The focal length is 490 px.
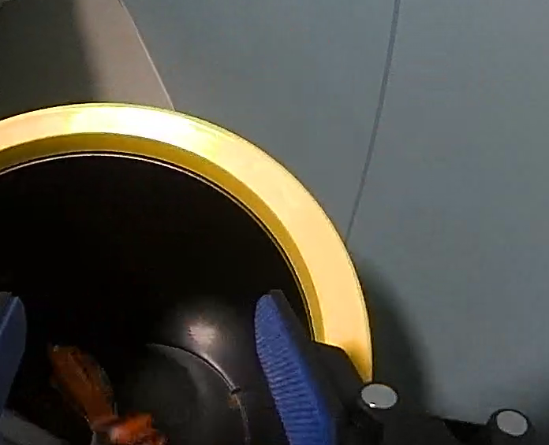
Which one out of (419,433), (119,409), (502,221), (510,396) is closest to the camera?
(419,433)

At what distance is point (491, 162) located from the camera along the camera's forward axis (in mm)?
225

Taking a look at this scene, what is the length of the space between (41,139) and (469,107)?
0.231 meters

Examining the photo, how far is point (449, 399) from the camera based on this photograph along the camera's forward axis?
12.60 inches

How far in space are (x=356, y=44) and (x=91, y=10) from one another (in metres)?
1.325

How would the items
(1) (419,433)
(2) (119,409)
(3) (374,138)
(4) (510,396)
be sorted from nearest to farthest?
(1) (419,433) → (4) (510,396) → (3) (374,138) → (2) (119,409)

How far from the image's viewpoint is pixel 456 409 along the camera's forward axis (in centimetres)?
31.3

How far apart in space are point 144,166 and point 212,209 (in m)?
0.045

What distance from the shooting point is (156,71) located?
114.2 centimetres

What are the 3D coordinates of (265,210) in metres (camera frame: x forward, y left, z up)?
(0.233, 0.004, 0.006)

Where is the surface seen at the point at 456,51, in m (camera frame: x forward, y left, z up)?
(0.219, -0.094, 0.080)

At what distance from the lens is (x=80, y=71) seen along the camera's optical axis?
1.160 metres

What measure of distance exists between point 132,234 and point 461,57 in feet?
0.716

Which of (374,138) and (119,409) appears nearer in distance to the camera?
(374,138)

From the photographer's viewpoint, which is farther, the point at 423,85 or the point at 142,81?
the point at 142,81

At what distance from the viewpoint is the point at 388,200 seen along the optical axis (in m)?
0.336

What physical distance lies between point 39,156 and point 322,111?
0.742 feet

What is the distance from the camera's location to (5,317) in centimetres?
9.2

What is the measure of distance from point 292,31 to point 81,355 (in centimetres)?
31.6

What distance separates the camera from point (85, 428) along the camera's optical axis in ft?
1.167

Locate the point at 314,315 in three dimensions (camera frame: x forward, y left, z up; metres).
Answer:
(0.207, -0.018, -0.040)

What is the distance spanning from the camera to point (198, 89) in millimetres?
791

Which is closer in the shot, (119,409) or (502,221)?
(502,221)
